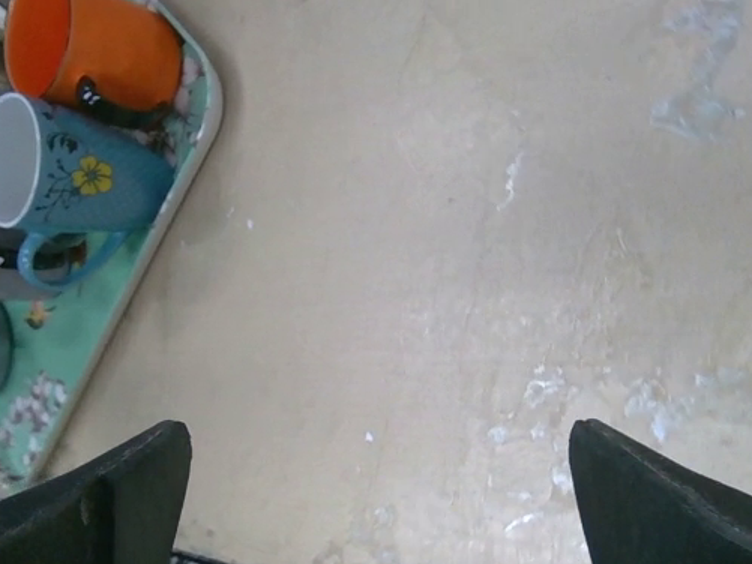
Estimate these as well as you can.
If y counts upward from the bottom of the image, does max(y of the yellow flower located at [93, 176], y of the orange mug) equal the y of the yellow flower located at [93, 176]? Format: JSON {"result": "no"}
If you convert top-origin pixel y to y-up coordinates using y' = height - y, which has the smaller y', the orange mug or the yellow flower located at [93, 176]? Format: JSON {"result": "the yellow flower"}
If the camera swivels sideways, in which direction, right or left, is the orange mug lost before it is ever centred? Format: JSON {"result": "right"}
